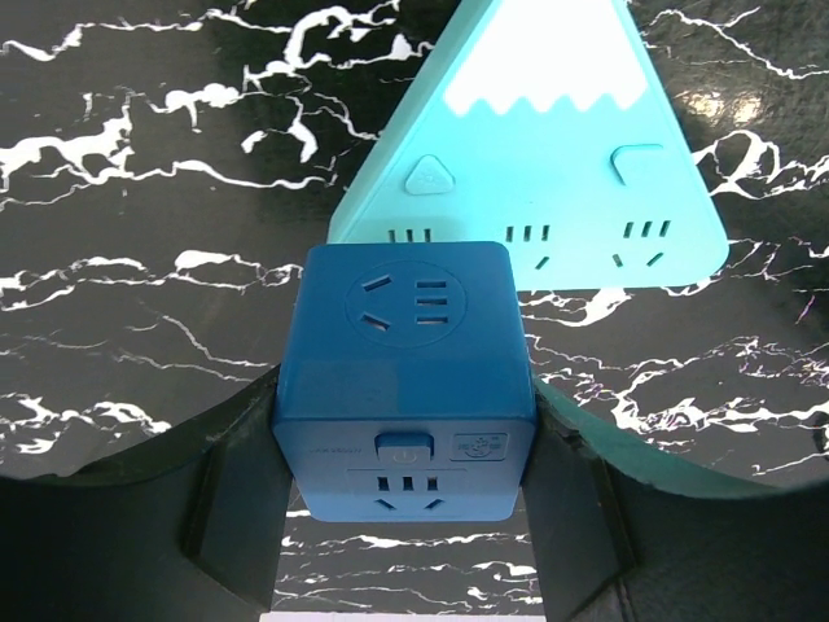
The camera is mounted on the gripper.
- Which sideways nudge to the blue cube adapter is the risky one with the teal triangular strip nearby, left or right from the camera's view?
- right
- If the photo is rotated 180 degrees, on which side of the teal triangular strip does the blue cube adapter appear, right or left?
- right
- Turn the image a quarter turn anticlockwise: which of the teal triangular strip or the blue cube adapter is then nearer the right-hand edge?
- the blue cube adapter
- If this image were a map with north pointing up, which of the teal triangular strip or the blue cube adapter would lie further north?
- the teal triangular strip
